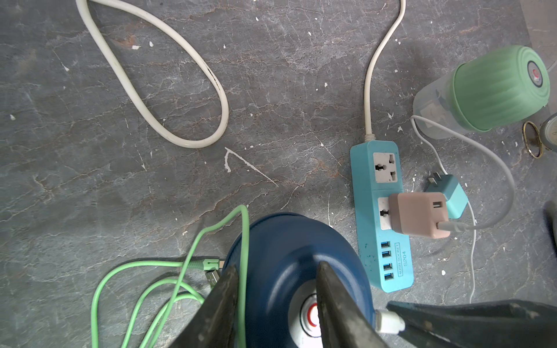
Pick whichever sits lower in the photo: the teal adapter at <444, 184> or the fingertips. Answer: the fingertips
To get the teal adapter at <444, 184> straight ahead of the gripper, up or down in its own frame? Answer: down
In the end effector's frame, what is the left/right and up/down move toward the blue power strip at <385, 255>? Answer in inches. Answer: right: 4.7 in / down: 3.6 in
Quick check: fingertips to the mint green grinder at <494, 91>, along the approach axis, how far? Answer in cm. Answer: 16.7 cm
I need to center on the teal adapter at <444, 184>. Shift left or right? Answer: right
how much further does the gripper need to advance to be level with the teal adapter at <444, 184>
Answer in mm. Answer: 172 mm
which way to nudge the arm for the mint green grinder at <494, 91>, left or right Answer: right
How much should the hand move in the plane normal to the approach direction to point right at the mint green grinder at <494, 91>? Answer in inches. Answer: right: 9.5 in / up: 2.4 in
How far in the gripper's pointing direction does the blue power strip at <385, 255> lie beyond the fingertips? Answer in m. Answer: 0.089 m
